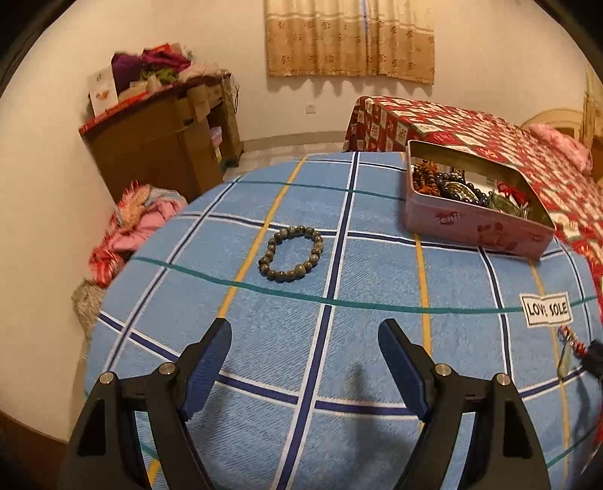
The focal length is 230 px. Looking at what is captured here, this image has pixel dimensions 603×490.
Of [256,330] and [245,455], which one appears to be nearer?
[245,455]

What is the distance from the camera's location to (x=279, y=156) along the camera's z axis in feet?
5.890

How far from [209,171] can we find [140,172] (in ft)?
1.253

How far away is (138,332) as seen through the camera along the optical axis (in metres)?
0.154

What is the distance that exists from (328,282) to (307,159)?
0.228 meters

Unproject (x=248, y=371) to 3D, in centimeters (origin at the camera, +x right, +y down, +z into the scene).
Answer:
(-3.8, 7.6, 14.2)

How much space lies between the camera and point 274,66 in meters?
1.373

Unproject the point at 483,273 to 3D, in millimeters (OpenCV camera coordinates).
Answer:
(175, 13, 177)

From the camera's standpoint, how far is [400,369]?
0.272 feet

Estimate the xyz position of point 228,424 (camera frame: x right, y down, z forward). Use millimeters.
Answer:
(-48, 104, 114)

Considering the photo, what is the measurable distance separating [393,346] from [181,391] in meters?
0.088

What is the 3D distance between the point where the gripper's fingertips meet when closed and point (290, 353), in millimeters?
37

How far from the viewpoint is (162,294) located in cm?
18.1

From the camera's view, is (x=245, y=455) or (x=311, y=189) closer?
(x=245, y=455)

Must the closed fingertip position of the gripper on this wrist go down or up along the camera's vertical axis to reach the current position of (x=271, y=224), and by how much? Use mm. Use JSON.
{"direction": "up", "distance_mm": 72}

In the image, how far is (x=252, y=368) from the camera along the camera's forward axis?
14.4cm

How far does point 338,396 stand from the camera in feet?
0.420

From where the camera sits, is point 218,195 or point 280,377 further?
point 218,195

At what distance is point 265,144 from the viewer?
6.410 feet

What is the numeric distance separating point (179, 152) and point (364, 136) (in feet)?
3.017

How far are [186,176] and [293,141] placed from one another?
131.5 centimetres

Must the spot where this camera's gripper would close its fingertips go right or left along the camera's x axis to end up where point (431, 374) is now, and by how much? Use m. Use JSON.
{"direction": "right", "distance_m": 0.046}

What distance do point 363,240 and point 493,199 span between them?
197mm

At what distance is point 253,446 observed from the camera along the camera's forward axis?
10.4 centimetres

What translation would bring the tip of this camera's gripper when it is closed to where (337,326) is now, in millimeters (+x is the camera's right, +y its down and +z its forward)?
(24, 13, 34)

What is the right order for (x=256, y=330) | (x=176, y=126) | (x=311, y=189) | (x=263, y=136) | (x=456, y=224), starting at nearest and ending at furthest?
(x=256, y=330) → (x=456, y=224) → (x=311, y=189) → (x=176, y=126) → (x=263, y=136)

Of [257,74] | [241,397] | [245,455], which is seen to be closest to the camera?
[245,455]
